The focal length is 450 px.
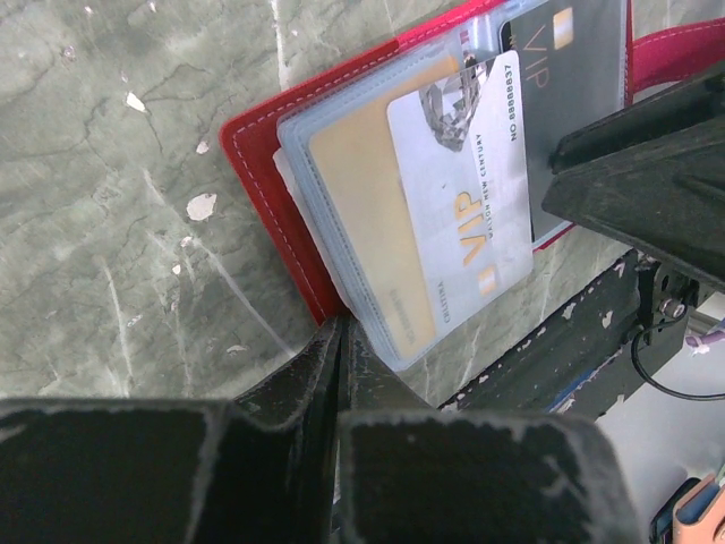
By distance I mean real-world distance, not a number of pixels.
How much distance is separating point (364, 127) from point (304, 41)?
0.03 metres

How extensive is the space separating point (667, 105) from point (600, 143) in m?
0.02

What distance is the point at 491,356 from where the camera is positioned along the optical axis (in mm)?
209

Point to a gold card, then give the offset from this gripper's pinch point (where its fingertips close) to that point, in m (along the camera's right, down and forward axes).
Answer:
[351, 204], offset (-0.004, -0.038, -0.025)

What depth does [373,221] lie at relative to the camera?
13.0 cm

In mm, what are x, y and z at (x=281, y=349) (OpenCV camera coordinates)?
(-27, 25, 148)

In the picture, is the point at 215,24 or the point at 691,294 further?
the point at 691,294

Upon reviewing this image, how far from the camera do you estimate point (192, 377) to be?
13.5 cm

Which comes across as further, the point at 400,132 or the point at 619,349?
the point at 619,349

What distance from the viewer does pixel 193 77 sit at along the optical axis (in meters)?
0.11

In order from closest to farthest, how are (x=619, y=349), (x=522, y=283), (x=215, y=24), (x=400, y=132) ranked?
(x=215, y=24) < (x=400, y=132) < (x=522, y=283) < (x=619, y=349)

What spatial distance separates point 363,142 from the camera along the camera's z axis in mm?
120

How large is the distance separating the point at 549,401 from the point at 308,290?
18.0 centimetres

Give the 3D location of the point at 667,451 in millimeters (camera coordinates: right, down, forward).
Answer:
(291, 168, 417)

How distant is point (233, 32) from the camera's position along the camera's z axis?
0.350ft

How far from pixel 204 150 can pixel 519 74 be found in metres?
0.10

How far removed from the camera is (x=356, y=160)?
0.12 m

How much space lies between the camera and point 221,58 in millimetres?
107
